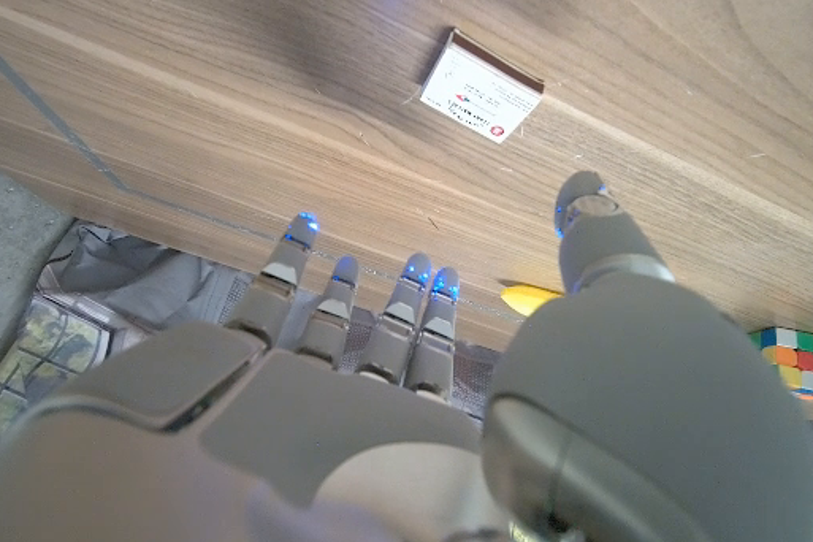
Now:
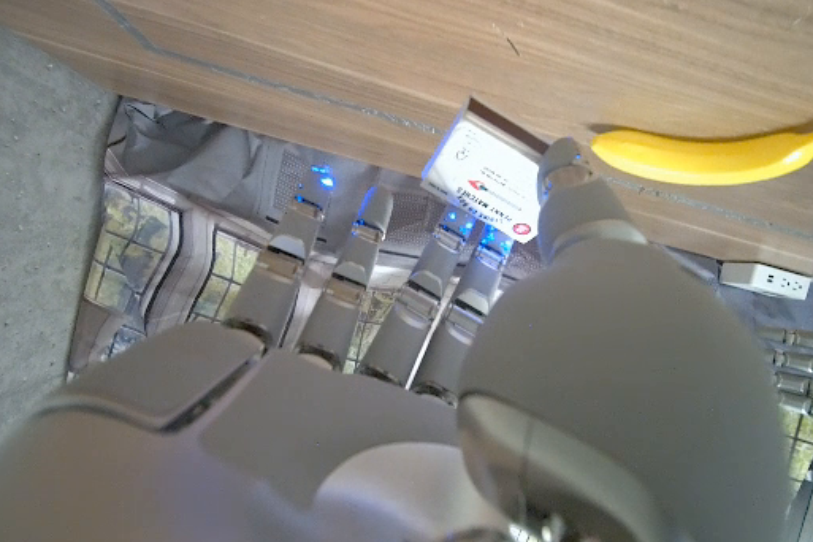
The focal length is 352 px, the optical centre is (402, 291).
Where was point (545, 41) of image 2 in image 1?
[456, 223]
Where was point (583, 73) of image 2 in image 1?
[487, 245]
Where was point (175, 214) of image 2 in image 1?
[105, 333]
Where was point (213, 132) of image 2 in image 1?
[165, 257]
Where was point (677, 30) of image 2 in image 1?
[544, 227]
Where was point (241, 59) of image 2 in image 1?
[208, 205]
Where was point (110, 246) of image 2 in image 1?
[17, 364]
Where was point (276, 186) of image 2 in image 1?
[222, 310]
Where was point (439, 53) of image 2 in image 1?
[378, 220]
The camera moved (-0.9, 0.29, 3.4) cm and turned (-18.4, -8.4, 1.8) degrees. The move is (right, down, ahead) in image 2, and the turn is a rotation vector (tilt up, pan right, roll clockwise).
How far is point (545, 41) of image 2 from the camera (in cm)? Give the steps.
In image 1: (456, 223)
Lens distortion: small, but non-square pixels can throw off triangulation
Depth by eye ≈ 25.1 cm
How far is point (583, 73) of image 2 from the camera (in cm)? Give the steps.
In image 1: (487, 245)
Lens distortion: small, but non-square pixels can throw off triangulation
Depth by eye ≈ 27.5 cm
